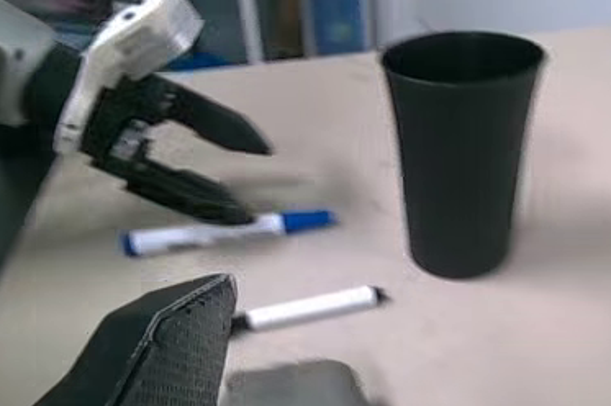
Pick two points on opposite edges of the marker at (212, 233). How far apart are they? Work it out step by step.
Actual size ≈ 12.8 cm
Edges: (122, 245), (335, 219)
Size in the image = √((335 - 122)² + (245 - 219)²) = 215 px
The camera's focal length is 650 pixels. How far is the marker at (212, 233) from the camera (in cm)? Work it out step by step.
Distance = focal length × actual size / size in the image = 650 × 12.8 / 215 = 38.7 cm
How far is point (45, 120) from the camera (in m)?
0.37
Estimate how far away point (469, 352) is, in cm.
30.6
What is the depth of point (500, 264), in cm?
36.1
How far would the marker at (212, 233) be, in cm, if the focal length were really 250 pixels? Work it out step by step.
Distance = focal length × actual size / size in the image = 250 × 12.8 / 215 = 14.9 cm
